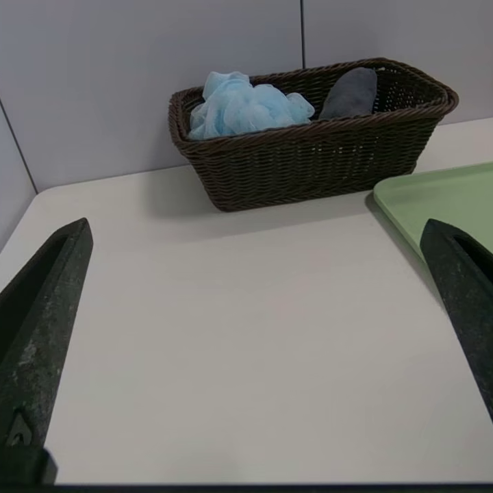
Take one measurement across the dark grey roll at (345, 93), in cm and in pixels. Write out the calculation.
True span: about 5.5 cm
Edges: (328, 93), (376, 93)
Span in pixels = 376 - 328 = 48 px
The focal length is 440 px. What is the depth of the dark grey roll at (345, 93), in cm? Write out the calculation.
Depth = focal length * true span / span in pixels = 440 * 5.5 / 48 = 50.4 cm
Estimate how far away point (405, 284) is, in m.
0.366
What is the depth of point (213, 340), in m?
0.348
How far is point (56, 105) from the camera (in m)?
0.590
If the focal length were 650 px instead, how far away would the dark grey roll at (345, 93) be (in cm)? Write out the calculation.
Depth = focal length * true span / span in pixels = 650 * 5.5 / 48 = 74.5 cm
